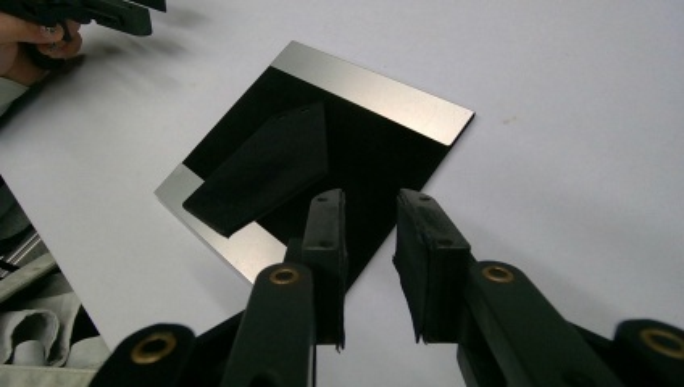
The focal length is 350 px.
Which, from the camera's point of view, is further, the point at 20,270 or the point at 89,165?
the point at 20,270

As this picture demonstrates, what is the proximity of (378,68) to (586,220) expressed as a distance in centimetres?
16.0

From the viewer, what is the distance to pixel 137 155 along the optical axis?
0.277 meters

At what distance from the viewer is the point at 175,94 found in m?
0.298

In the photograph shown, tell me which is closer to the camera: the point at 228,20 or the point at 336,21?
the point at 336,21

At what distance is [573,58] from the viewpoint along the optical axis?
0.695 feet

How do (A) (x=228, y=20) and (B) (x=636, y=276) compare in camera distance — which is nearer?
(B) (x=636, y=276)

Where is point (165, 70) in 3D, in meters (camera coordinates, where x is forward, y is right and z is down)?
(0.316, -0.159, -0.111)

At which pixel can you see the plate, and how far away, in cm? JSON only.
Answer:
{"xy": [387, 137], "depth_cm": 21.9}

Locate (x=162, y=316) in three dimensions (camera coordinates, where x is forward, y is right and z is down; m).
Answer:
(0.211, -0.109, 0.075)

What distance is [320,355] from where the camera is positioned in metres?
0.176

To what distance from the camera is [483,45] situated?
0.767 ft

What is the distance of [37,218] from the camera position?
0.912ft

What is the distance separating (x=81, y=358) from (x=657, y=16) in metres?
0.470

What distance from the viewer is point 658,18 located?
20.8cm

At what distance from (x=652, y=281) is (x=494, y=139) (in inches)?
3.87

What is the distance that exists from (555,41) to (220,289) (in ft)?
0.851

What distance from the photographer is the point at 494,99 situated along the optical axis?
214 millimetres
